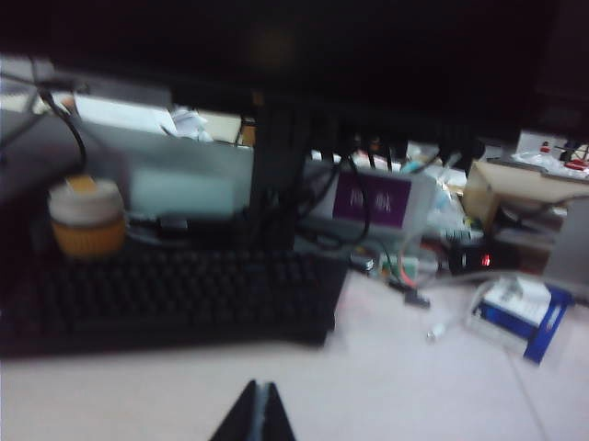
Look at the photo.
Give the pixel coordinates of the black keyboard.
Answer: 166,293
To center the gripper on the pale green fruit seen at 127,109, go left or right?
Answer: Not in frame.
